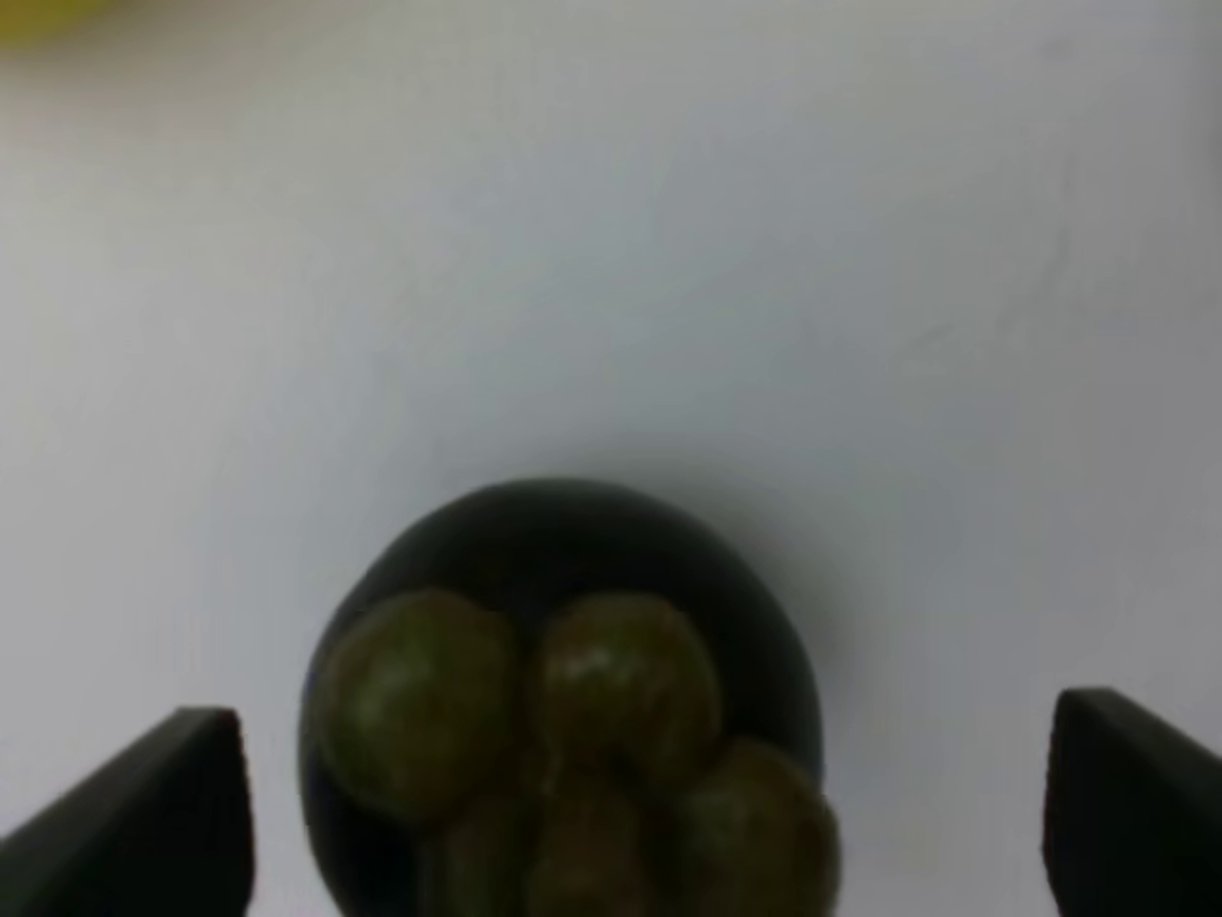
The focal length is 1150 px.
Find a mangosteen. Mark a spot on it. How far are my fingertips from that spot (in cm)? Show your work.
Where the fingertips would meet: pixel (655, 761), depth ≈ 12.0 cm
Mangosteen: pixel (564, 709), depth ≈ 11.8 cm
Ahead = object depth - fingertip depth = 11.8 - 12.0 = -0.2 cm
Right of the fingertips ≈ -0.9 cm
Down from the fingertips ≈ -0.6 cm
Distance = sqrt(ahead^2 + right^2 + down^2) = sqrt((-0.2)^2 + (-0.9)^2 + (-0.6)^2) = 1.1 cm
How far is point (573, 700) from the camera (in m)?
0.118
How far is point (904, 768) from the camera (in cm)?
17.6
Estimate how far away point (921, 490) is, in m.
0.169
